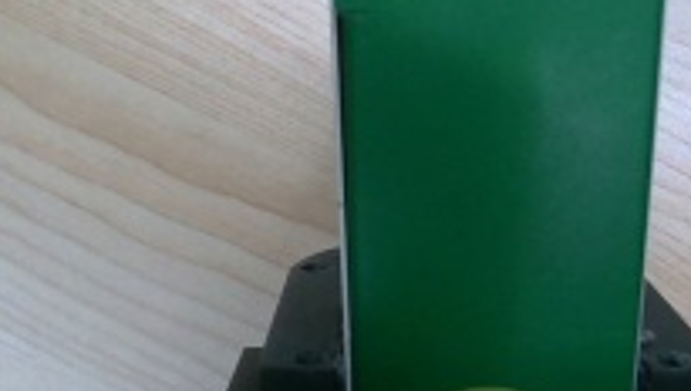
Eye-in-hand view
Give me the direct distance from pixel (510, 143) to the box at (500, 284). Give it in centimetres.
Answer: 1.3 cm.
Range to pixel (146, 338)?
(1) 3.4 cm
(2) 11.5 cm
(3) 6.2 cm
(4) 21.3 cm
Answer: (4) 21.3 cm
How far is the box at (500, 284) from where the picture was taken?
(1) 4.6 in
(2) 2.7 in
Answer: (2) 2.7 in
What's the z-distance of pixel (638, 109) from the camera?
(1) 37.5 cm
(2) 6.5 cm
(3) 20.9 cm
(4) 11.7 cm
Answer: (2) 6.5 cm
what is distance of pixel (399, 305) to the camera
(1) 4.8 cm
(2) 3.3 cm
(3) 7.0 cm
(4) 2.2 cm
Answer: (3) 7.0 cm
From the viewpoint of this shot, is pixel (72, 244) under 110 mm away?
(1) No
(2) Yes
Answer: (1) No
